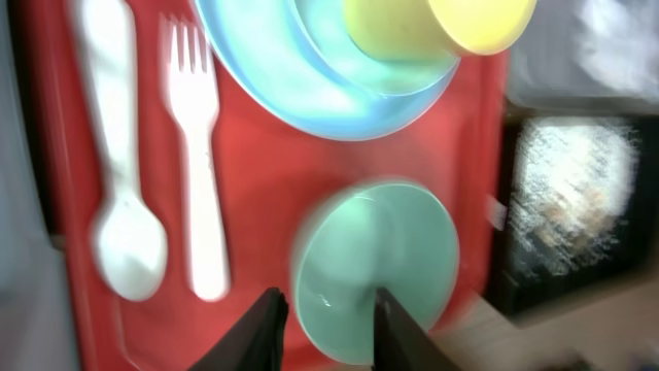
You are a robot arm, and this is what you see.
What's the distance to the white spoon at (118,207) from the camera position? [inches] 7.1
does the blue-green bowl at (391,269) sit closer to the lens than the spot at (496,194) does Yes.
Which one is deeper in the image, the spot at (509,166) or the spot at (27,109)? spot at (509,166)
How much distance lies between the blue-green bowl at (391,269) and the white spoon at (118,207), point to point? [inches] 7.3
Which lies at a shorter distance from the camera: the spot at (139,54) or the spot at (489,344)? spot at (139,54)
